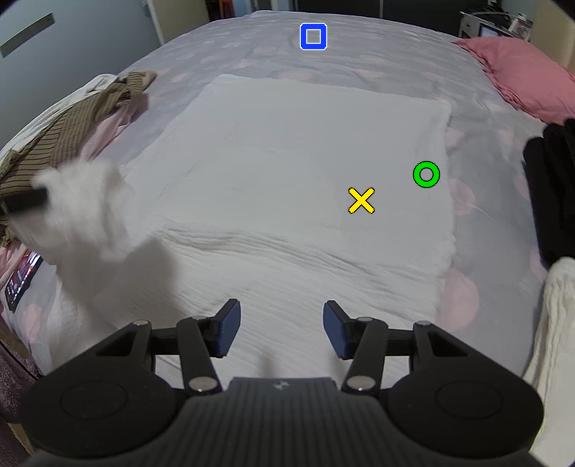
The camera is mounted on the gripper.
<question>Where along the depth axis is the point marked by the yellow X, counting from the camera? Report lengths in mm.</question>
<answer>299</answer>
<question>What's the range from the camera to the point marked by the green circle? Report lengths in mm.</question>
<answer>317</answer>
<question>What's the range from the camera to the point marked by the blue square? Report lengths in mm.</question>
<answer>728</answer>
